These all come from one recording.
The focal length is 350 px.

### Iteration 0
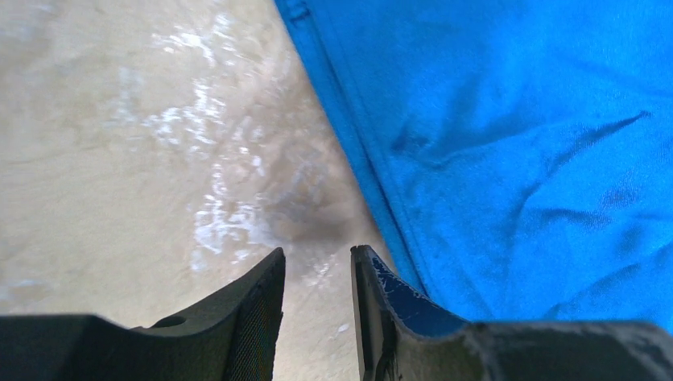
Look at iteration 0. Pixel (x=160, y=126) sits 0.143 m from the camera.

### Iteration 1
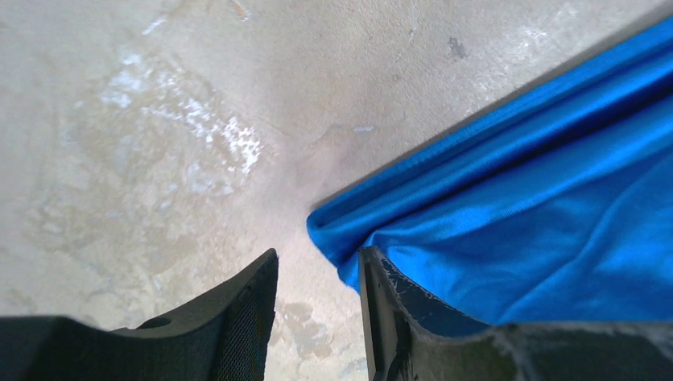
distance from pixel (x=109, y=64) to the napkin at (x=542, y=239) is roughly 0.229 m

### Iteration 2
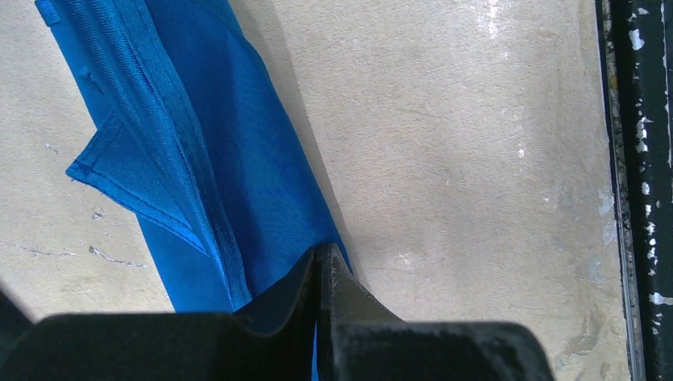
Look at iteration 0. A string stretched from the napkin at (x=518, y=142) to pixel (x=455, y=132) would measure 0.030 m.

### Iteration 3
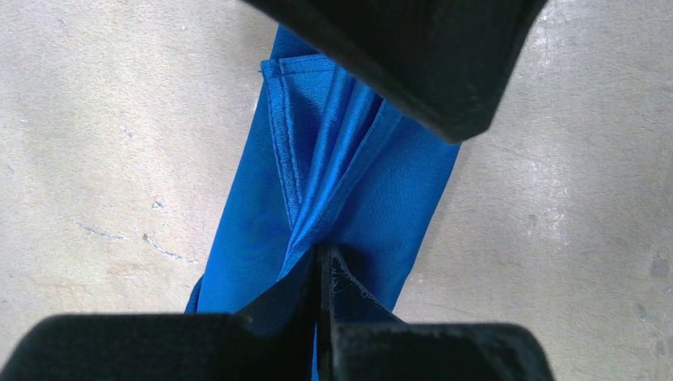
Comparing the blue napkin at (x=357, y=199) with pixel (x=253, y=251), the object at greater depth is pixel (x=253, y=251).

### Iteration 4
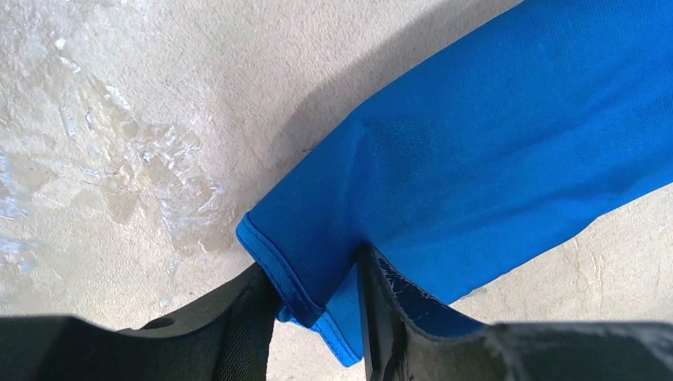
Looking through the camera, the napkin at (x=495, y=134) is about 0.127 m away.

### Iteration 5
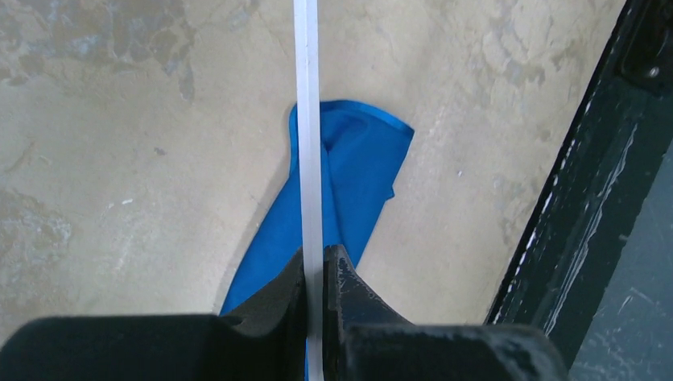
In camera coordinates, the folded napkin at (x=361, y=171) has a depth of 0.302 m.
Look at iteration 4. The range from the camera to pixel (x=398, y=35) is 0.110 m.
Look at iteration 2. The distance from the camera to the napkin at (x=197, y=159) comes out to 0.140 m.
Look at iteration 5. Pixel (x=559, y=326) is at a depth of 0.375 m.
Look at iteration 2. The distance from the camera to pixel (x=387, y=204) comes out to 0.152 m.
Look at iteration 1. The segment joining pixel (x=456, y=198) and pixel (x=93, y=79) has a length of 0.177 m.
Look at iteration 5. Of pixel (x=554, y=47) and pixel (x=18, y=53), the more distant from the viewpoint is pixel (x=554, y=47).
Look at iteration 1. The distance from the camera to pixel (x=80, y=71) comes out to 0.152 m.
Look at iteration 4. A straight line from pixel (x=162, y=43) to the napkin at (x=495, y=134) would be 0.115 m long.
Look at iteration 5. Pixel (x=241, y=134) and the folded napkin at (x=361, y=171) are 0.117 m apart.
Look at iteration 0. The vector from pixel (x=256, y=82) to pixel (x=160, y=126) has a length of 0.043 m.
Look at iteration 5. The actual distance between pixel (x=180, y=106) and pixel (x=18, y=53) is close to 0.132 m.
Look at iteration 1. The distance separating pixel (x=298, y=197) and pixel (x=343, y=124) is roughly 0.046 m.
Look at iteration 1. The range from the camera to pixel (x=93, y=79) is 0.153 m.
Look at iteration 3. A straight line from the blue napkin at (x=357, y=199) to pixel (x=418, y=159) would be 0.027 m long.
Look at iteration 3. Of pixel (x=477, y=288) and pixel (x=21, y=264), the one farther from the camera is pixel (x=21, y=264).
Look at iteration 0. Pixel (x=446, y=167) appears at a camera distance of 0.155 m.
